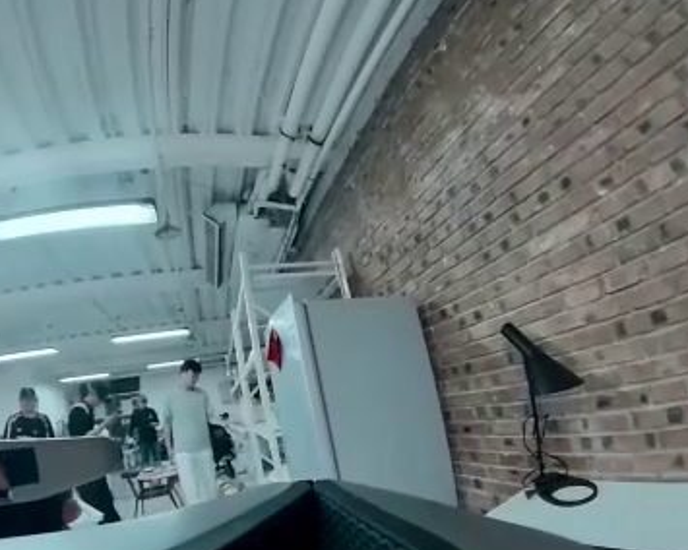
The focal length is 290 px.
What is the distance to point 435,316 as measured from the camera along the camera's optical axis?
3.895 ft

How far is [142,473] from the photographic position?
1.877 meters

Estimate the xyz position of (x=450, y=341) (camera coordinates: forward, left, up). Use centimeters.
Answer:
(110.6, -42.4, -25.4)

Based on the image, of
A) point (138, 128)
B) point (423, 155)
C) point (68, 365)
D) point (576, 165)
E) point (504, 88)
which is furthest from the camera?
point (68, 365)

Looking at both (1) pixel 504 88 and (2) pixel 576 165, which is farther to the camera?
(1) pixel 504 88

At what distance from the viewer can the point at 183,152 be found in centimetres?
164.1

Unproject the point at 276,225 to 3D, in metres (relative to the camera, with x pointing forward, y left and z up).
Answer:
(2.341, 0.539, 0.406)

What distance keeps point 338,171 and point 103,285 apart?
283.4cm

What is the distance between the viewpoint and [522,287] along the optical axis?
0.850m

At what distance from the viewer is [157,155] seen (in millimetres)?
1559

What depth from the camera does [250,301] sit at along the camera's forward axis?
145.8cm

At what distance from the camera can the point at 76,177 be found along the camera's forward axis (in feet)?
5.235

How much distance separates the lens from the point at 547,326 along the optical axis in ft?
2.514

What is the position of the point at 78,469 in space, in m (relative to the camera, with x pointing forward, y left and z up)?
(0.101, 0.148, -0.101)

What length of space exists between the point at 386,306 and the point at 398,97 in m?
1.013

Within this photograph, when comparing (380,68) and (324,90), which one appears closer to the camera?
(380,68)

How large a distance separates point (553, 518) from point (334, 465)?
24.73 inches

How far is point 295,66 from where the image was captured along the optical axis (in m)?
1.535

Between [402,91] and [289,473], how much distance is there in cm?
183.4

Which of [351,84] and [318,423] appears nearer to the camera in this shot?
[318,423]

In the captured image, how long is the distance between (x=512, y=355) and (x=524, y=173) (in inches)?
22.47

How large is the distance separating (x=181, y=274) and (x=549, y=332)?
3371 millimetres

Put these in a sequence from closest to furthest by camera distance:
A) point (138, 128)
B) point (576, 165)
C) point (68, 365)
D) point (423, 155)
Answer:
point (576, 165) < point (423, 155) < point (138, 128) < point (68, 365)
